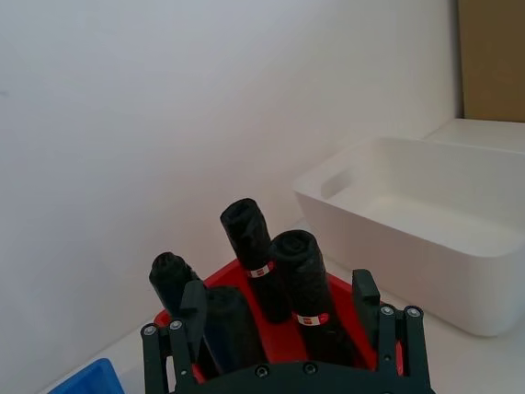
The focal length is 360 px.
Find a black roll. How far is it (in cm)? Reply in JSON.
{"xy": [242, 218], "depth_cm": 37.4}
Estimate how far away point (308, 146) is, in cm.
63.4
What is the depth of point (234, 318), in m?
0.258
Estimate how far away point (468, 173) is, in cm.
48.4
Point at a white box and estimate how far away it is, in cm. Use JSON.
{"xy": [449, 223], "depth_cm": 51.5}
